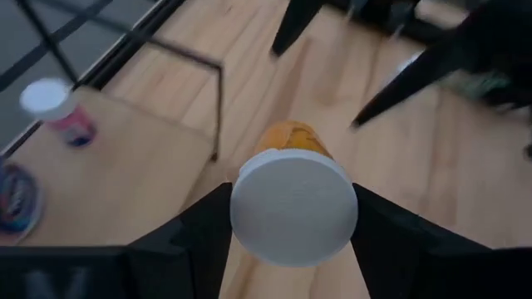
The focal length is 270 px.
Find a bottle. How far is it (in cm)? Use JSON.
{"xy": [48, 102], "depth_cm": 24.9}
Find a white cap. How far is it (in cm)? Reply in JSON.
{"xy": [294, 204], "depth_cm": 9.3}
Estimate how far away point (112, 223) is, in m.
0.28
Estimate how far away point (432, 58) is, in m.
0.12
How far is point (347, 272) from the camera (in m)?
0.35
